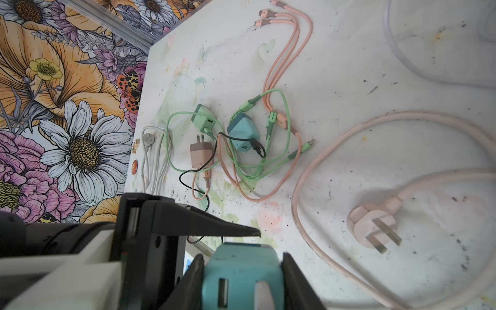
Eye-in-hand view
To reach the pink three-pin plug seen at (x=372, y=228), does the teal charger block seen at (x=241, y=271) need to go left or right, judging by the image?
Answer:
Right
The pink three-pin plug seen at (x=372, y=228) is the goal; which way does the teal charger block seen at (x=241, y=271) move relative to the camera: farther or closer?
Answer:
Farther
